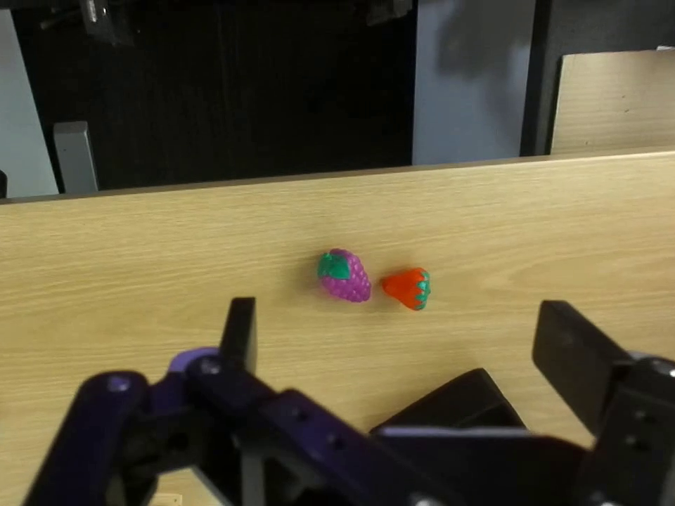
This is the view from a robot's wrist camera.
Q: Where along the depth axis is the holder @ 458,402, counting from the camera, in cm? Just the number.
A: 61.7
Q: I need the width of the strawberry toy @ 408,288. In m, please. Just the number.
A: 0.051
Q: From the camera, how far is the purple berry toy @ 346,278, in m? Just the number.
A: 0.528
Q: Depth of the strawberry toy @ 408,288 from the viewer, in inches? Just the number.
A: 21.8
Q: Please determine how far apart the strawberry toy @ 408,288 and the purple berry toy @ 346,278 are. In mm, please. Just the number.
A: 75
